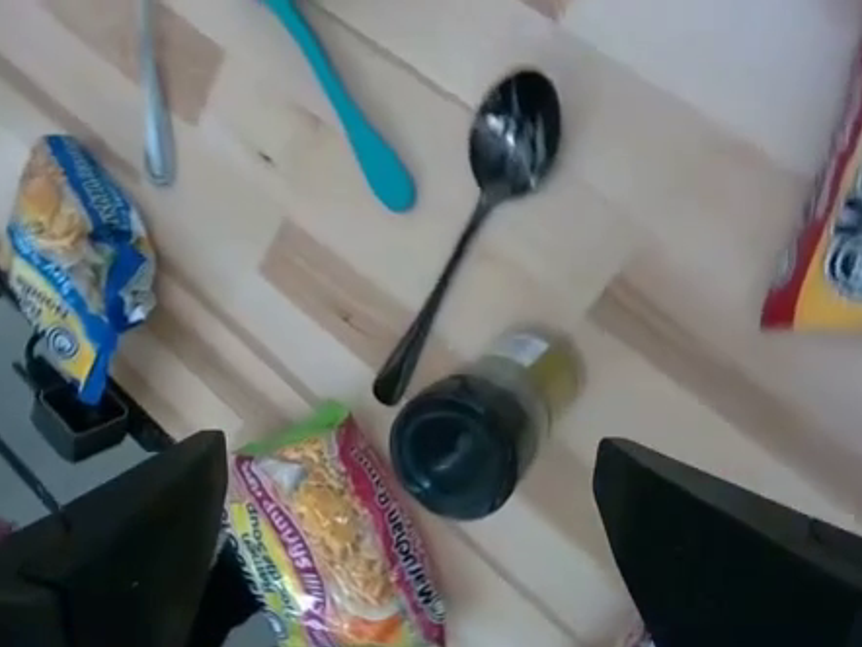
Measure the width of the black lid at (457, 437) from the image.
0.042m.
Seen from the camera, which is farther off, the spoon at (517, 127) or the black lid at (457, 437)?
The spoon.
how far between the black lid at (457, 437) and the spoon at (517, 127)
0.129m.
